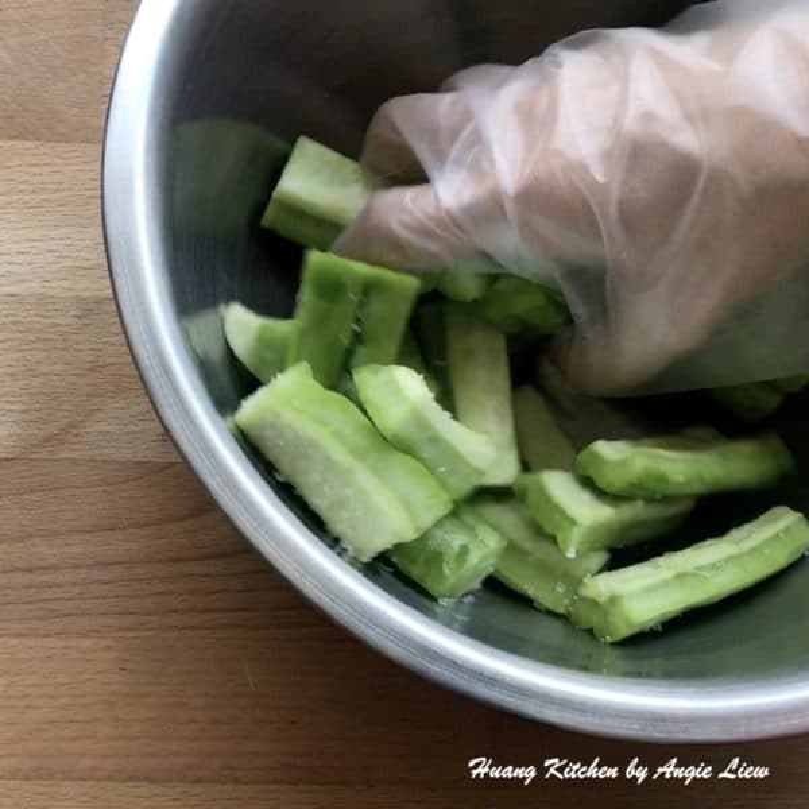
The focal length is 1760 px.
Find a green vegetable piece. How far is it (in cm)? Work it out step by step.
Location: (684, 465)
Endpoints: (576, 468), (792, 460)
Span in pixels = sqrt((792 - 576)^2 + (468 - 460)^2) = 216 px
Actual span: about 5.2 cm
Depth = focal length * actual span / span in pixels = 1760 * 5.2 / 216 = 42.4 cm
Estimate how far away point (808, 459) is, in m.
0.454
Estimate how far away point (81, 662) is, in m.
0.420
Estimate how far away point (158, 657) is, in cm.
42.0
